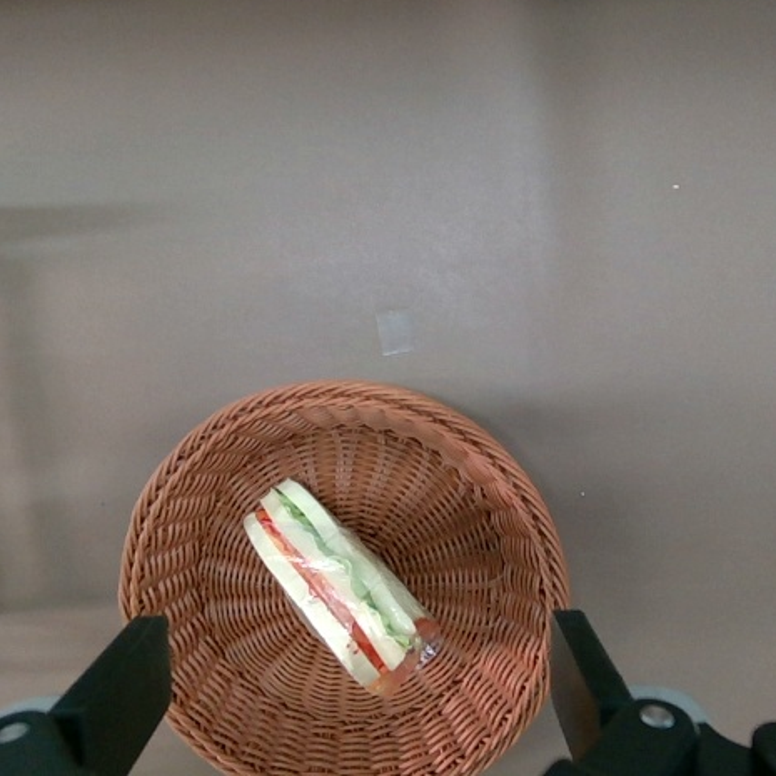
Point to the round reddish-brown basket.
(483,476)
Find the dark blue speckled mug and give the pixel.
I can't spot any dark blue speckled mug.
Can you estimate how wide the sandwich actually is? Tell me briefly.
Just about 5.4 cm.
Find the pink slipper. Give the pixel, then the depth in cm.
I can't find the pink slipper in this picture.
